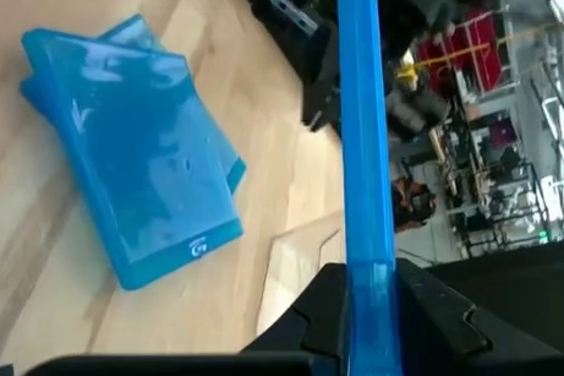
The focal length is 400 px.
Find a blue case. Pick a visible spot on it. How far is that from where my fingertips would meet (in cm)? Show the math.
Where the fingertips would meet: at (369, 273), depth: about 10.9 cm
Blue case: at (124, 107), depth: about 27.8 cm
Forward = object depth - fingertip depth = 27.8 - 10.9 = 16.9 cm
Right of the fingertips: about -15.6 cm
Down from the fingertips: about -8.8 cm
Straight-line distance = sqrt(forward^2 + right^2 + down^2) = sqrt(16.9^2 + (-15.6)^2 + (-8.8)^2) = 24.6 cm
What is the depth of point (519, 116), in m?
5.084
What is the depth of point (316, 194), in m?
0.606
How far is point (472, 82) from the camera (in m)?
5.291
